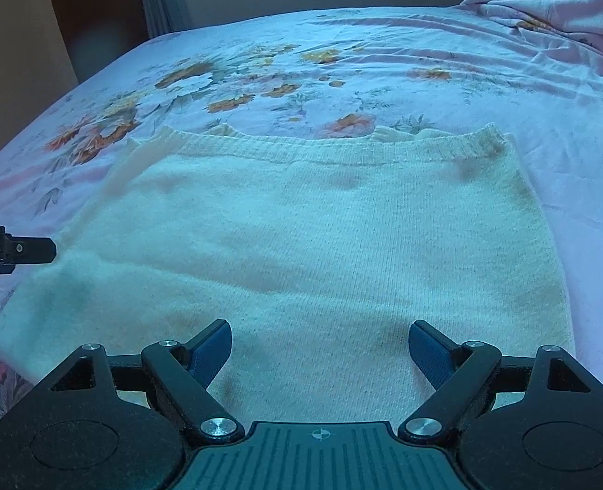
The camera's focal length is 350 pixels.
1. Tell me the distance from the viewpoint to the point at (224, 383). In cm, please.
16.1
2. Give a pixel on the garment, and its distance along the optical axis in cm.
(302, 227), 22.9 cm
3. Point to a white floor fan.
white floor fan not found
4. Locate the bedsheet and estimate the distance from the camera (cm).
(415, 58), 44.9 cm
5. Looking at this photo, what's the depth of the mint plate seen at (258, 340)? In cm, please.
no mint plate visible
